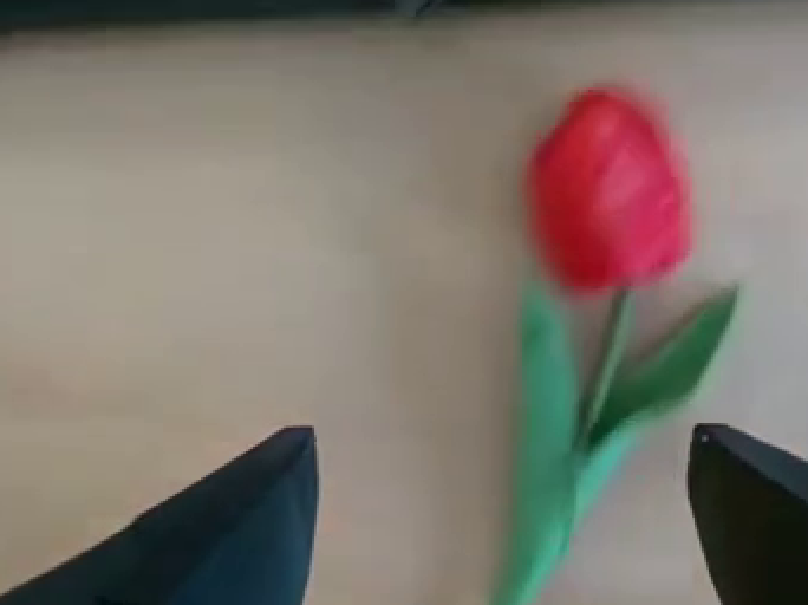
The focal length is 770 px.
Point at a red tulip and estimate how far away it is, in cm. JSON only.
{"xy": [608, 187], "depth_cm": 19.2}
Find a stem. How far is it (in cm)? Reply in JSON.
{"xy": [620, 322], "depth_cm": 21.5}
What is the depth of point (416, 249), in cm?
22.4
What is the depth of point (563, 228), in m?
0.197
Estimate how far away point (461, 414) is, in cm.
23.4
